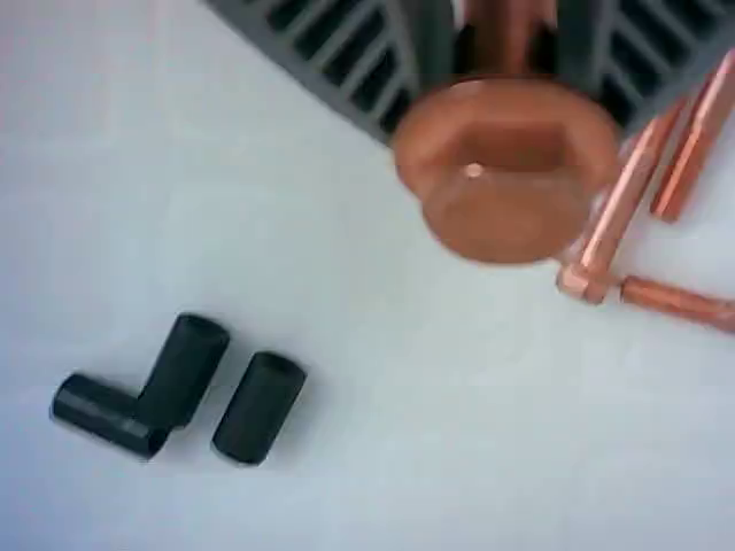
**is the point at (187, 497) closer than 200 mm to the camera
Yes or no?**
no

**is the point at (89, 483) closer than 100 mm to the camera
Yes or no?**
no

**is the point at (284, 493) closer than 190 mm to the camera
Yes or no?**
no

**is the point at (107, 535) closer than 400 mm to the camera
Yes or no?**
yes

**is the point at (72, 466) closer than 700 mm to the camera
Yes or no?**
yes

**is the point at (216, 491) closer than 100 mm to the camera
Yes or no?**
no

